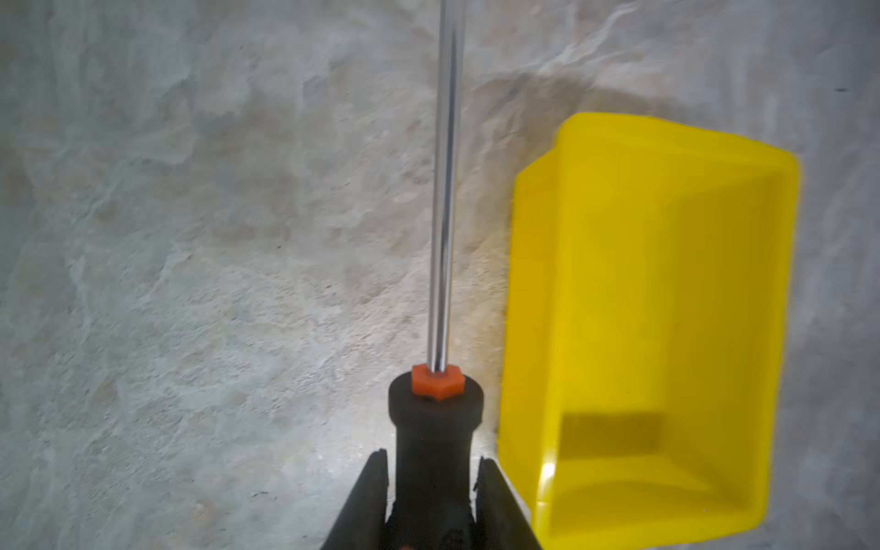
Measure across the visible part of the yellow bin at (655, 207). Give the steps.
True size ~ 19.4 cm
Opposite edges: (507, 325), (781, 350)
Apparent size = sqrt((781 - 507)**2 + (350 - 325)**2) = 275 px
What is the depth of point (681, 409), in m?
0.266
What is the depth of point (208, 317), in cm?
20.4
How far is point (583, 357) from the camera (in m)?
0.265
